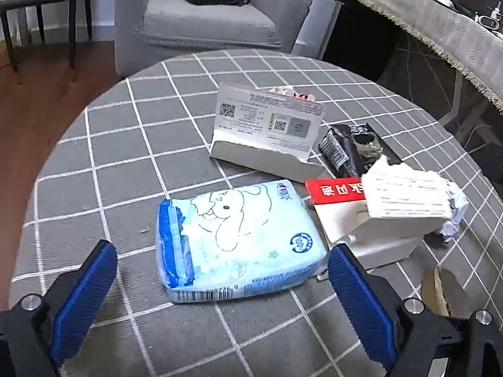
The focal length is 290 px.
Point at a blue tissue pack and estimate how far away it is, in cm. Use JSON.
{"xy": [237, 244], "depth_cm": 12.5}
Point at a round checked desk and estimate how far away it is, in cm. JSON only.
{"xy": [177, 370], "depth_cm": 10.2}
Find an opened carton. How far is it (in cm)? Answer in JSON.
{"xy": [265, 137], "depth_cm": 20.7}
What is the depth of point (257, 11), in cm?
105.3
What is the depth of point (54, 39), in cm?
135.6
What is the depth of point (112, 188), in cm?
16.5
